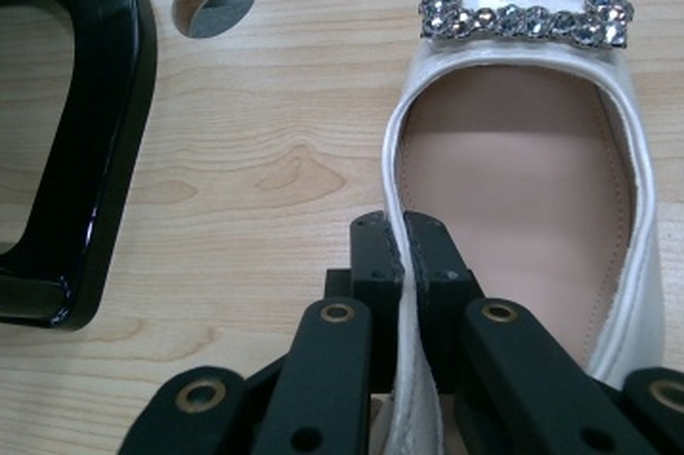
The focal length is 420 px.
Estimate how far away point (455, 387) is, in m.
0.08
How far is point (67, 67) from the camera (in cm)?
22.7
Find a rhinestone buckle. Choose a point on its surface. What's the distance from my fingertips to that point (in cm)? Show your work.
Where the fingertips would meet: at (393, 249), depth ≈ 11.2 cm
Rhinestone buckle: at (595, 27), depth ≈ 10.6 cm
Ahead = object depth - fingertip depth = 10.6 - 11.2 = -0.6 cm
Right of the fingertips ≈ 5.2 cm
Down from the fingertips ≈ -5.8 cm
Distance = √(ahead² + right² + down²) = √((-0.6)² + 5.2² + (-5.8)²) = 7.8 cm
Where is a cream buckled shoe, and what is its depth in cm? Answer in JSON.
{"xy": [516, 159], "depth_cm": 14.9}
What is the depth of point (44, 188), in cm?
18.7
